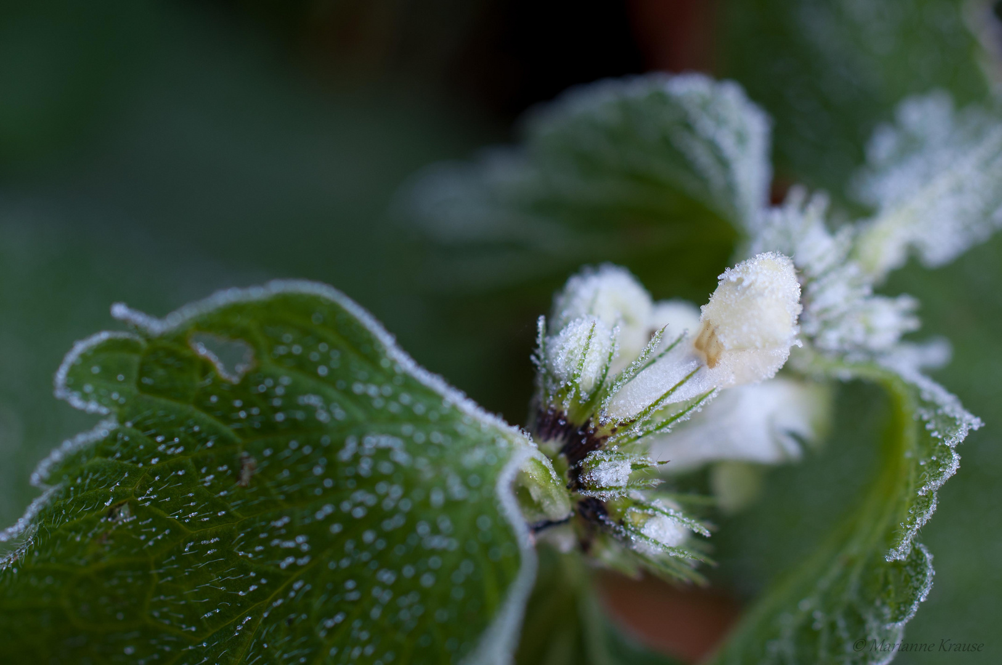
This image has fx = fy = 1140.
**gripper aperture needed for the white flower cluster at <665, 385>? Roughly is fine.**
Roughly 2 cm.

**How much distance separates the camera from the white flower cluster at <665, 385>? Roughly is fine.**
It's 8 cm away.

